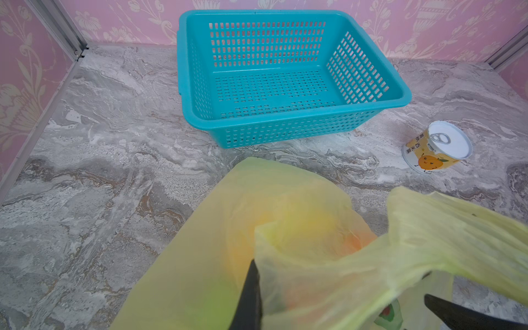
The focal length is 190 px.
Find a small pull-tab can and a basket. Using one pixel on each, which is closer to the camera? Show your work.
Small pull-tab can: pixel (440, 146), depth ≈ 31.2 cm
Basket: pixel (283, 74), depth ≈ 44.3 cm
Compare the depths: 31.2 < 44.3
Closer to the camera: small pull-tab can
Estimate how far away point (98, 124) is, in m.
0.334
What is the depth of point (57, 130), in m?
0.320
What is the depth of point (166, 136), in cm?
33.8
